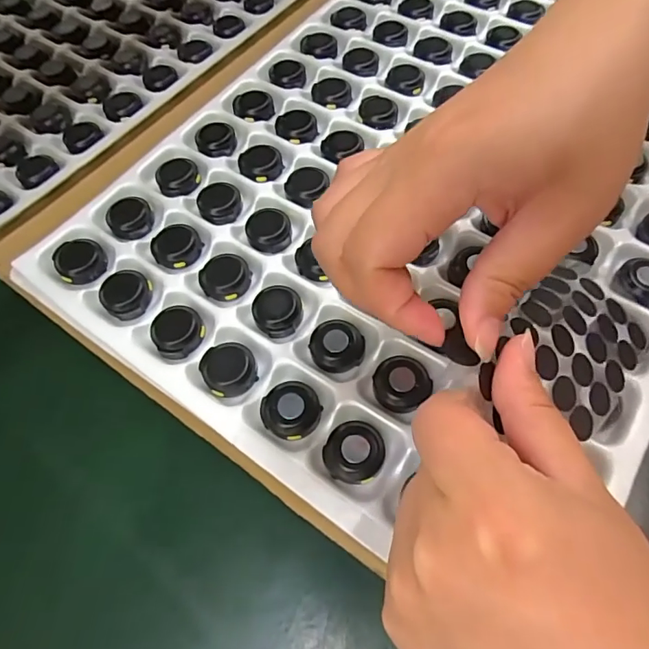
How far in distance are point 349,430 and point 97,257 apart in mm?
195

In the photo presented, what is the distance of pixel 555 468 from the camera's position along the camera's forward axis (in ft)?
0.52

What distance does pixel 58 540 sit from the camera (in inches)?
9.80

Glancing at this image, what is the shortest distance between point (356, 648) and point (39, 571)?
157mm

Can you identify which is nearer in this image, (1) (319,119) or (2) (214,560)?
(2) (214,560)

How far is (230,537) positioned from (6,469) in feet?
0.41

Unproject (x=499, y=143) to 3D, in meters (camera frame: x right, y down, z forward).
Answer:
(0.051, -0.053, 0.143)

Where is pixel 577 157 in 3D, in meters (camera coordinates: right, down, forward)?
(0.076, -0.050, 0.148)

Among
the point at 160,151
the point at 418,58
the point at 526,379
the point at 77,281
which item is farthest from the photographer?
the point at 418,58

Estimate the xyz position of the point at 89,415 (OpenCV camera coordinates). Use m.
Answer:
(-0.133, 0.051, 0.279)

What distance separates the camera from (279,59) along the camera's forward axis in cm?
39.8

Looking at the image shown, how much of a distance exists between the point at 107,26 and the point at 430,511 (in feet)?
1.68

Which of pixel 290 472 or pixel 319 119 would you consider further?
pixel 319 119

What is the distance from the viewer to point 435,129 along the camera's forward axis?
0.495ft

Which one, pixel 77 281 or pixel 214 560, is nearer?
pixel 214 560

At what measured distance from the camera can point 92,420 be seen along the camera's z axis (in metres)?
0.28

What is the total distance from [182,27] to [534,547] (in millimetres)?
497

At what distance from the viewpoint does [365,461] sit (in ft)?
0.80

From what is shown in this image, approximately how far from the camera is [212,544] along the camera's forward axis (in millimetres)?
249

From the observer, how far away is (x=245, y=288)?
0.30 metres

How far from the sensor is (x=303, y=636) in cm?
23.0

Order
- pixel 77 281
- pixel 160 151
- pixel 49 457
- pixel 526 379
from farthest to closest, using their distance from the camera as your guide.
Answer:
1. pixel 160 151
2. pixel 77 281
3. pixel 49 457
4. pixel 526 379

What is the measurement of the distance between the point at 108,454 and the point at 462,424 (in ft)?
0.67
